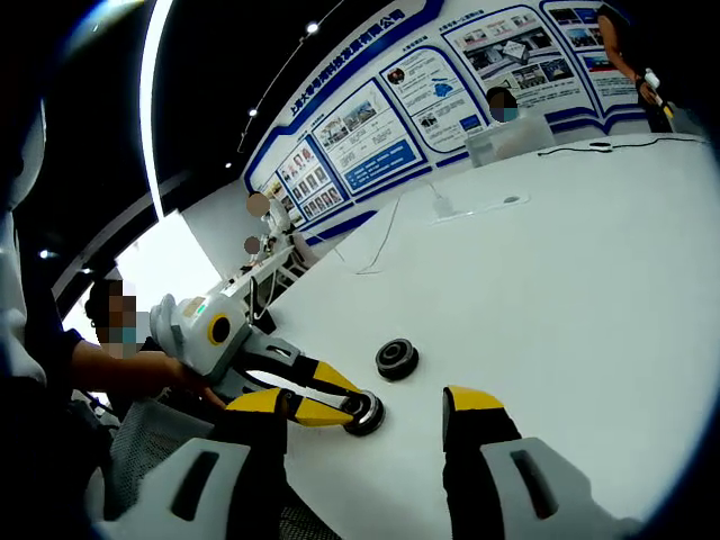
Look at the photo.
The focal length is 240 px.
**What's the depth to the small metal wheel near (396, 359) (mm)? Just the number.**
218

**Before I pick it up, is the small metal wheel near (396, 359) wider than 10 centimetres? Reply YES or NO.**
NO

